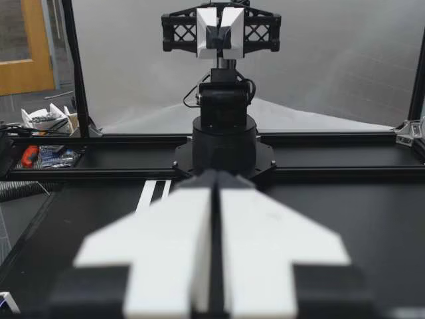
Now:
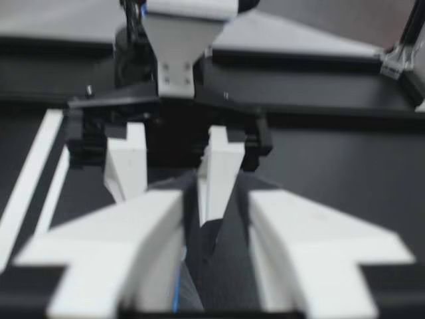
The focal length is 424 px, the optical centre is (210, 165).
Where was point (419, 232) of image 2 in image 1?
out of view
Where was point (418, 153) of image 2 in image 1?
out of view
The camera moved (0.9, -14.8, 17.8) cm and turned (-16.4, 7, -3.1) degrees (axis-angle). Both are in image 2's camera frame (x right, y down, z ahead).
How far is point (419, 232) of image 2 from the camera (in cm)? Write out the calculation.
Same point in image 1: out of view, so can't triangulate
Estimated depth: about 47.0 cm
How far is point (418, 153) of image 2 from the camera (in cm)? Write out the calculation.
Same point in image 1: out of view, so can't triangulate
Estimated depth: about 57.4 cm
